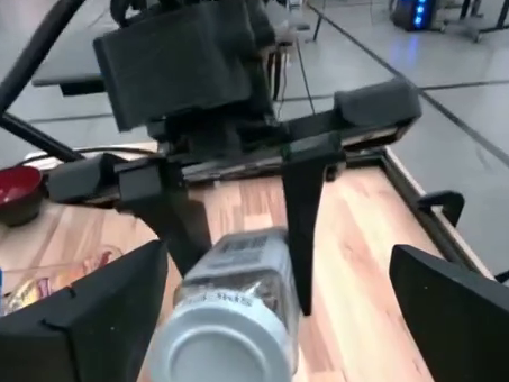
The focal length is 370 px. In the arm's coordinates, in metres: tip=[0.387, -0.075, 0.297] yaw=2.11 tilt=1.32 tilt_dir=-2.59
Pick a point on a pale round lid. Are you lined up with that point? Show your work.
Pale round lid: at (218, 356)
Where the gripper would land if lowered vertically: (281, 300)
Gap right in the image ≈ -0.020 m
Gap up in the image ≈ -0.017 m
Image right, in the arm's axes = (cos(yaw), sin(yaw)) = (cos(2.11), sin(2.11)) = (-0.513, 0.858)
Image up, in the arm's axes = (-sin(yaw), cos(yaw)) = (-0.858, -0.513)
Move = gap right × image right + gap up × image up = -0.020 × (-0.513, 0.858) + (-0.017) × (-0.858, -0.513) = (0.025, -0.008) m
Goal = tip + move = (0.387, -0.075) + (0.025, -0.008) = (0.412, -0.083) m
Distance to move = √(0.025² + (-0.008)²) = 0.026 m
Lined up (within 0.02 m)? 0.026 ≥ 0.02, so no
